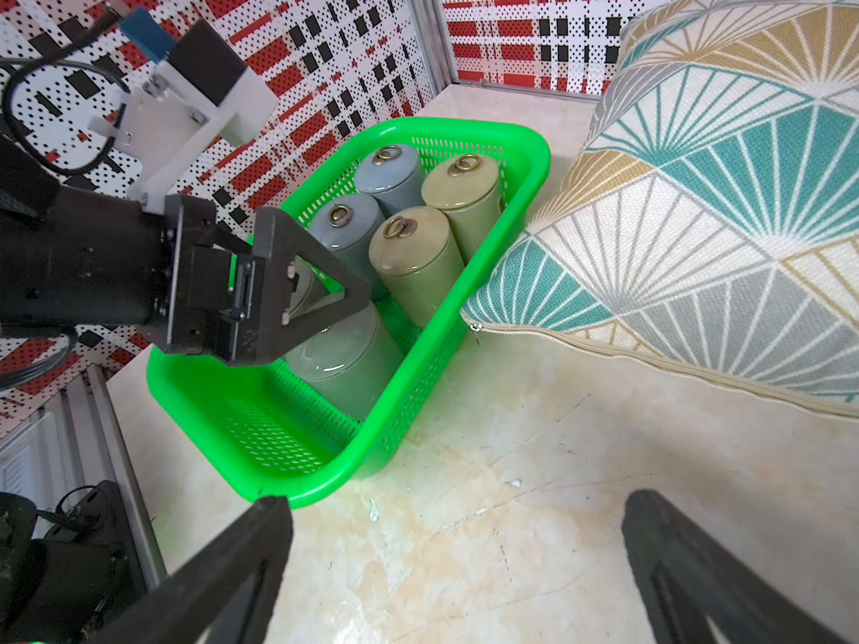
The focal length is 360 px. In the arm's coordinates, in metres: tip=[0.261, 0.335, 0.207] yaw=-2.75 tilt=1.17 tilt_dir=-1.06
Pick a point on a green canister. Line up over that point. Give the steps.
Green canister: at (348, 360)
Going straight down, the gripper lands at: (528, 592)
Offset right in the picture ≈ -0.111 m
Offset up in the picture ≈ 0.128 m
Picture right, in the arm's axes = (cos(yaw), sin(yaw)) = (cos(-2.75), sin(-2.75)) = (-0.924, -0.382)
Picture up, in the arm's axes = (-sin(yaw), cos(yaw)) = (0.382, -0.924)
Move = offset right * picture right + offset up * picture up = -0.111 * (-0.924, -0.382) + 0.128 * (0.382, -0.924) = (0.151, -0.076) m
Target = tip + move = (0.261, 0.335) + (0.151, -0.076) = (0.412, 0.259) m
Length of the move = sqrt(0.151^2 + (-0.076)^2) = 0.169 m
Lined up before the move (within 0.02 m)? 0.169 >= 0.02, so no
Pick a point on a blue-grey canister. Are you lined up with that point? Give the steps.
Blue-grey canister: at (391, 175)
Going straight down, the gripper lands at: (528, 592)
Offset right in the picture ≈ -0.095 m
Offset up in the picture ≈ 0.339 m
Picture right, in the arm's axes = (cos(yaw), sin(yaw)) = (cos(-2.75), sin(-2.75)) = (-0.924, -0.382)
Picture up, in the arm's axes = (-sin(yaw), cos(yaw)) = (0.382, -0.924)
Move = offset right * picture right + offset up * picture up = -0.095 * (-0.924, -0.382) + 0.339 * (0.382, -0.924) = (0.217, -0.277) m
Target = tip + move = (0.261, 0.335) + (0.217, -0.277) = (0.478, 0.058) m
Length of the move = sqrt(0.217^2 + (-0.277)^2) = 0.352 m
Lined up (within 0.02 m)? 0.352 >= 0.02, so no
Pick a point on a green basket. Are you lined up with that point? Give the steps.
Green basket: at (276, 439)
Going straight down, the gripper lands at: (528, 592)
Offset right in the picture ≈ -0.198 m
Offset up in the picture ≈ 0.099 m
Picture right, in the arm's axes = (cos(yaw), sin(yaw)) = (cos(-2.75), sin(-2.75)) = (-0.924, -0.382)
Picture up, in the arm's axes = (-sin(yaw), cos(yaw)) = (0.382, -0.924)
Move = offset right * picture right + offset up * picture up = -0.198 * (-0.924, -0.382) + 0.099 * (0.382, -0.924) = (0.221, -0.016) m
Target = tip + move = (0.261, 0.335) + (0.221, -0.016) = (0.482, 0.319) m
Length of the move = sqrt(0.221^2 + (-0.016)^2) = 0.222 m
Lined up (within 0.02 m)? 0.222 >= 0.02, so no
